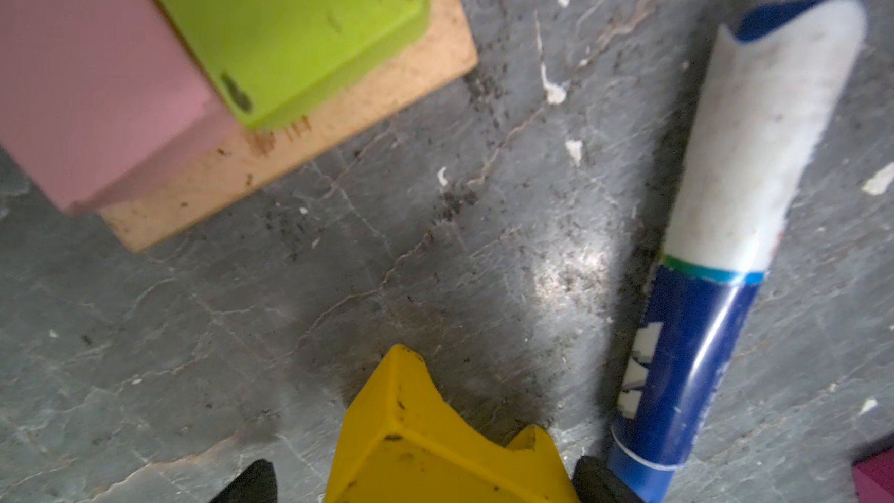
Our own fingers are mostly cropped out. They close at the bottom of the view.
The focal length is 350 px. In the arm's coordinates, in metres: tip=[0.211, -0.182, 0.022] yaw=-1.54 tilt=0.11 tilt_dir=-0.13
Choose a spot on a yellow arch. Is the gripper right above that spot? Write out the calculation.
Yellow arch: at (445, 495)
Spot straight below the gripper: (422, 485)
Gap right in the picture ≈ 0.004 m
Gap up in the picture ≈ 0.013 m (measured in the arm's xy plane; from this camera angle, the point appears below the landing spot)
Picture right, in the arm's axes = (cos(yaw), sin(yaw)) = (cos(-1.54), sin(-1.54)) = (0.031, -1.000)
Picture up, in the arm's axes = (-sin(yaw), cos(yaw)) = (1.000, 0.031)
Move = gap right * picture right + gap up * picture up = 0.004 * (0.031, -1.000) + 0.013 * (1.000, 0.031) = (0.013, -0.004) m
Goal = tip + move = (0.211, -0.182) + (0.013, -0.004) = (0.224, -0.186) m
Length of the move = sqrt(0.013^2 + (-0.004)^2) = 0.014 m
Lined up (within 0.02 m)? 0.014 < 0.02, so yes
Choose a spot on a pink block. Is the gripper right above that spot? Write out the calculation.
Pink block: at (71, 94)
Spot straight below the gripper: (422, 485)
Gap right in the picture ≈ -0.047 m
Gap up in the picture ≈ 0.085 m
Picture right, in the arm's axes = (cos(yaw), sin(yaw)) = (cos(-1.54), sin(-1.54)) = (0.031, -1.000)
Picture up, in the arm's axes = (-sin(yaw), cos(yaw)) = (1.000, 0.031)
Move = gap right * picture right + gap up * picture up = -0.047 * (0.031, -1.000) + 0.085 * (1.000, 0.031) = (0.084, 0.050) m
Goal = tip + move = (0.211, -0.182) + (0.084, 0.050) = (0.295, -0.132) m
Length of the move = sqrt(0.084^2 + 0.050^2) = 0.098 m
Lined up (within 0.02 m)? 0.098 >= 0.02, so no
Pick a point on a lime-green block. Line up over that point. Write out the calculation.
Lime-green block: at (295, 40)
Spot straight below the gripper: (422, 485)
Gap right in the picture ≈ -0.017 m
Gap up in the picture ≈ 0.092 m
Picture right, in the arm's axes = (cos(yaw), sin(yaw)) = (cos(-1.54), sin(-1.54)) = (0.031, -1.000)
Picture up, in the arm's axes = (-sin(yaw), cos(yaw)) = (1.000, 0.031)
Move = gap right * picture right + gap up * picture up = -0.017 * (0.031, -1.000) + 0.092 * (1.000, 0.031) = (0.091, 0.020) m
Goal = tip + move = (0.211, -0.182) + (0.091, 0.020) = (0.302, -0.162) m
Length of the move = sqrt(0.091^2 + 0.020^2) = 0.093 m
Lined up to begin with (within 0.02 m)? 0.093 >= 0.02, so no
